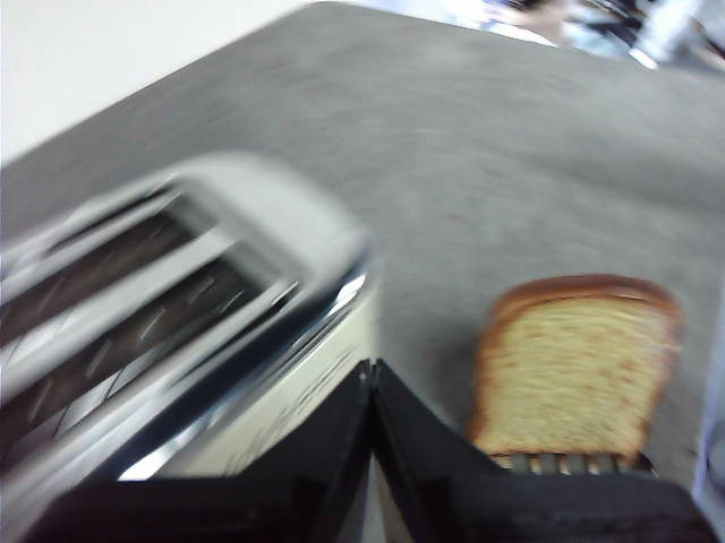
greater camera distance (the bread near x=577, y=368, the point at x=646, y=130) - The point at x=646, y=130
the toaster near x=170, y=307 distance from viewpoint - 220 mm
the point at x=312, y=101 camera range - 711 mm
Euclidean distance the toaster near x=170, y=307 to the bread near x=577, y=368 - 227 mm
the point at x=31, y=279 depth value - 241 mm
camera range gap the point at x=205, y=368 over the point at x=202, y=523 - 142 mm
